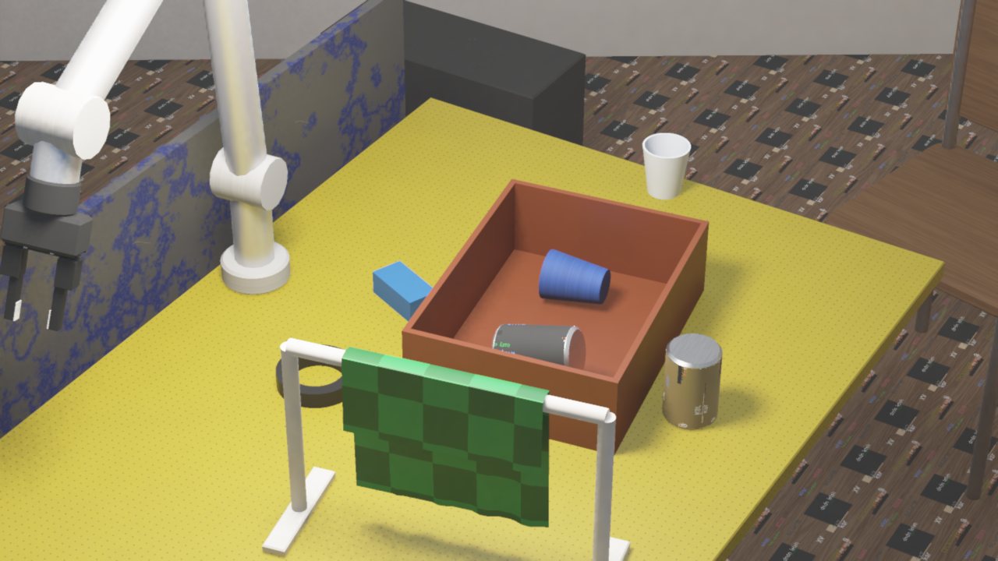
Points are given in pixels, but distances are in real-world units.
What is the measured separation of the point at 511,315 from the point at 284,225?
41.3 cm

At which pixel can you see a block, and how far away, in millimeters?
[400, 288], 3012 millimeters

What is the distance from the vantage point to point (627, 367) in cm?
273.2

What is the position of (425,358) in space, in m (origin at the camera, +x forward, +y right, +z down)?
(2.802, -0.097, 0.102)

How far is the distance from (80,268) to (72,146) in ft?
0.535

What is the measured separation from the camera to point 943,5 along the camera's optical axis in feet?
17.816

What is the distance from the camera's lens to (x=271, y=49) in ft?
17.906

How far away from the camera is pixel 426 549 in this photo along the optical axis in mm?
2623

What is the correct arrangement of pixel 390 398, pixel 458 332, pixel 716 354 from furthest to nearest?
pixel 458 332 > pixel 716 354 > pixel 390 398

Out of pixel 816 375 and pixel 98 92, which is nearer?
pixel 98 92

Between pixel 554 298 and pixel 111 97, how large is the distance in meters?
2.562

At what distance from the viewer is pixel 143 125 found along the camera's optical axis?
520.2 cm

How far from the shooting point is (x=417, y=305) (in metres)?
2.997

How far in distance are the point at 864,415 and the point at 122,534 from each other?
6.711ft

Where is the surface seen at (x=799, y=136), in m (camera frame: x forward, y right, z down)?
(5.173, 0.732, -0.350)

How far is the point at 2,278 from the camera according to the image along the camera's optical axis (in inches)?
109.81

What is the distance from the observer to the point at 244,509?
268.3cm
